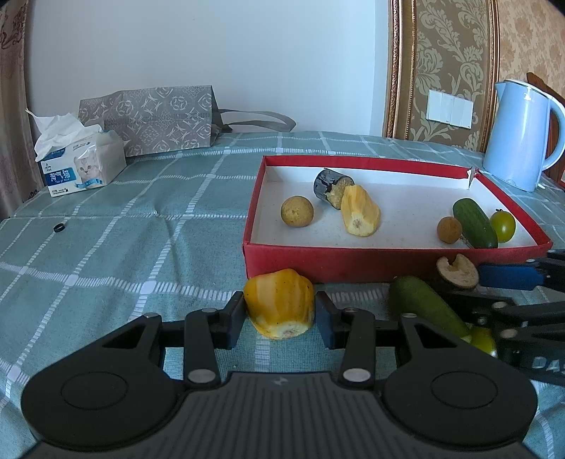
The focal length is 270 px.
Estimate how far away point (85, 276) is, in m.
0.185
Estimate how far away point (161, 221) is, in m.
0.255
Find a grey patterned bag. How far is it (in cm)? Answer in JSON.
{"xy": [152, 117], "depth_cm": 41.2}
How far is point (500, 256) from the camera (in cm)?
16.5
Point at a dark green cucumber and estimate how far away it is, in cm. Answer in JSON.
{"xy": [475, 222], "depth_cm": 20.9}
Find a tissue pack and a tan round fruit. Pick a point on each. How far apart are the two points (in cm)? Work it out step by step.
Tissue pack: pixel (81, 159), depth ~ 30.5 cm
Tan round fruit: pixel (297, 211), depth ~ 22.9 cm
Offset in the image plane ~ 32.9 cm
Depth offset = 30.5 - 22.9 = 7.6 cm
Straight-line distance = sqrt(offset in the image plane**2 + depth offset**2) = sqrt(32.9**2 + 7.6**2) = 33.8 cm
